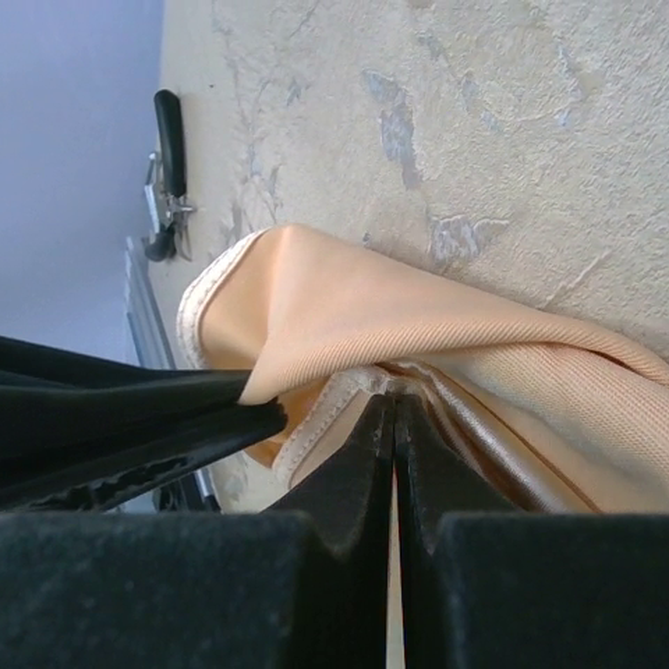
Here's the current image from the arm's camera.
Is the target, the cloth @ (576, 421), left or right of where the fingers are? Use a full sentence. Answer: To reach the cloth @ (576, 421), the hand has to go right.
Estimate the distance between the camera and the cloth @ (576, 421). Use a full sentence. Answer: Looking through the camera, the cloth @ (576, 421) is about 10.2 cm away.
